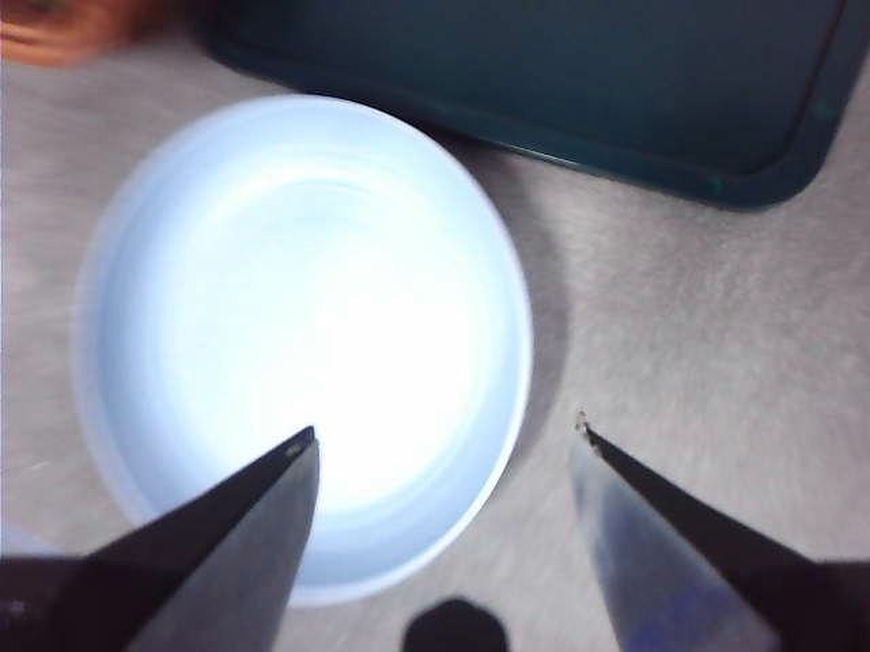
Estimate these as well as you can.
**Question:** Does the plate at pixel (301, 265) need to move down or up in the image so that it reaches the brown wicker basket at pixel (41, 33)?
[a] up
[b] down
**Answer:** [a] up

**Question:** On the image's horizontal axis, does the plate at pixel (301, 265) fall left or right of the brown wicker basket at pixel (41, 33)?
[a] left
[b] right
**Answer:** [b] right

**Question:** Moving forward 0.06 m, would the gripper's fingertips stop short of the plate at pixel (301, 265)?
[a] Yes
[b] No
**Answer:** [a] Yes

